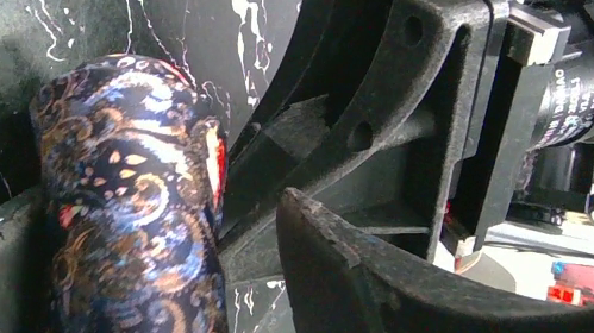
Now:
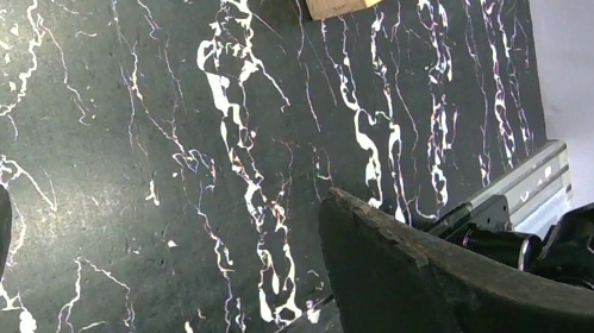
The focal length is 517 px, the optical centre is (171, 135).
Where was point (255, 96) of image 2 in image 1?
out of view
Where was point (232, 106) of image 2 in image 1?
[251, 7]
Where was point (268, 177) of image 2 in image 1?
hidden
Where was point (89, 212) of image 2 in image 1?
hidden
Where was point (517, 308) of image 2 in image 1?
on the gripper
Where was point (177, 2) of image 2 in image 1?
out of view
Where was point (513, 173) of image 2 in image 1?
hidden
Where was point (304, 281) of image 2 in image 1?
hidden
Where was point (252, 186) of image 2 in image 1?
hidden
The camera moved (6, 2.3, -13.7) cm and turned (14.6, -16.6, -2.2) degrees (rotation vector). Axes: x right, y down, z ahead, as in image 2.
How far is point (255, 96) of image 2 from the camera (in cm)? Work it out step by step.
Same point in image 1: out of view, so can't triangulate
Depth ~ 36.5 cm
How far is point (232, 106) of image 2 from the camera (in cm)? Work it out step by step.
Same point in image 1: (251, 7)
Lens distortion: small
Without the rotation = (251, 7) rotated by (-14.6, 16.6, 2.2) degrees = (415, 143)
Parallax in x = 415 - 232 = 183 px
Pixels from centre = 415 - 171 = 244 px
Depth = (focal length * move right - pixels from centre * move ahead) / parallax = (517 * 6 - 244 * (-13.7)) / 183 = (3102 - (-3342.8)) / 183 = 6444.8 / 183 = 35.2 cm
